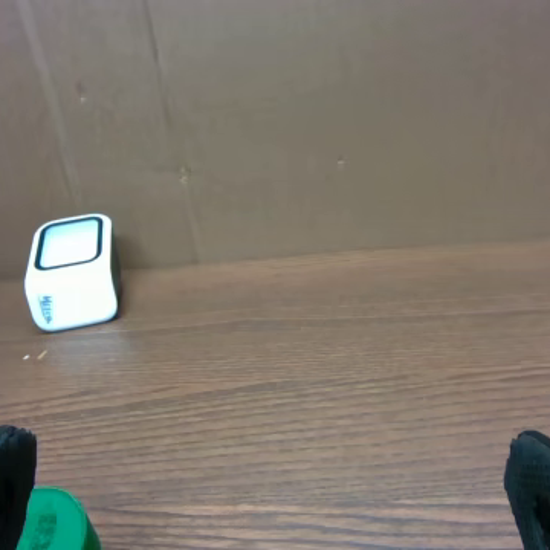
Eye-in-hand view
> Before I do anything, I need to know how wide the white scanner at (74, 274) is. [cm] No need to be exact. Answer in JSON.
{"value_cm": 9}
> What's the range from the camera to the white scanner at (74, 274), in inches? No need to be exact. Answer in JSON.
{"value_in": 20}
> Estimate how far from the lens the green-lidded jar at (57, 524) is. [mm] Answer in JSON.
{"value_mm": 207}
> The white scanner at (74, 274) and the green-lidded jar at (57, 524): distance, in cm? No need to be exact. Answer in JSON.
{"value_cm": 34}
